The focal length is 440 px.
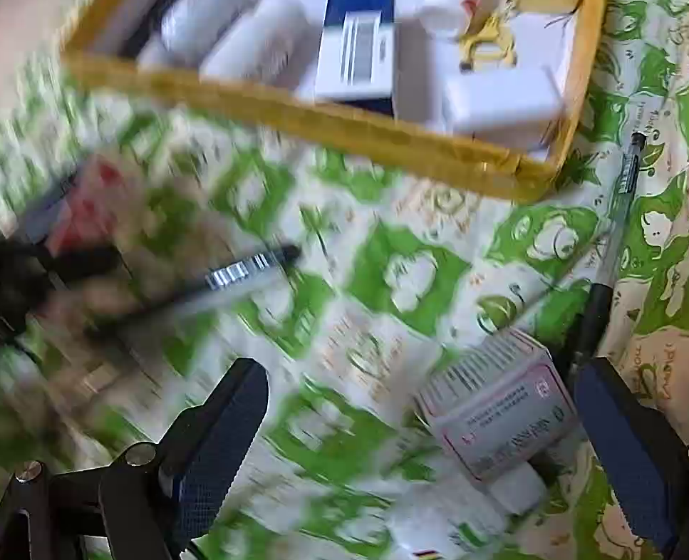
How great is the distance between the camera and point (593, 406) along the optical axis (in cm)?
8.9

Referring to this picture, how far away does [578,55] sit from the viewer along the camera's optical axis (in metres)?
0.17

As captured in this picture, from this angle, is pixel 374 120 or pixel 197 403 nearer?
pixel 374 120

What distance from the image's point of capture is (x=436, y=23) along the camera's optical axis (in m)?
0.19

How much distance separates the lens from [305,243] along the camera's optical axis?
0.642ft

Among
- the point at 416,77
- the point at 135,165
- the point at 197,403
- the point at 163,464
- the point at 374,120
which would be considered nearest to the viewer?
the point at 163,464

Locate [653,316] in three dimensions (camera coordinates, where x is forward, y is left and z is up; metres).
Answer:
(0.110, -0.093, -0.013)

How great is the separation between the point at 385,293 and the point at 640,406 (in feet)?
0.39

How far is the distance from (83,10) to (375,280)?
27.4 cm

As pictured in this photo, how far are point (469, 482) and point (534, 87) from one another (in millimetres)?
156

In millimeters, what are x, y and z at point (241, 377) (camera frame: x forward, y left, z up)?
(105, 26, -24)

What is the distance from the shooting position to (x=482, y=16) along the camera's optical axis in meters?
0.20

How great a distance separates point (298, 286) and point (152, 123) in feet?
0.47

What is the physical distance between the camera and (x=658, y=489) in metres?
0.06

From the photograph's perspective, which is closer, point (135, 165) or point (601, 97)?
point (601, 97)

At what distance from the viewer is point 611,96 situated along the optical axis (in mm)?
181

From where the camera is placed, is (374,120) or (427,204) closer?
(374,120)

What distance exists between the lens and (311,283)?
0.19 metres

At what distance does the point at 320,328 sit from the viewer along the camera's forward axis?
187 millimetres

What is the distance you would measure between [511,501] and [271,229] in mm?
157

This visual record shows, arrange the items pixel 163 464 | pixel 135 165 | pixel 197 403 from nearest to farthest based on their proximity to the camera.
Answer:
pixel 163 464
pixel 197 403
pixel 135 165

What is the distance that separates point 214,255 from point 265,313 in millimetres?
43

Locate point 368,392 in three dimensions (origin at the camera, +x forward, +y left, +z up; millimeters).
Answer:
(176, -9, -47)
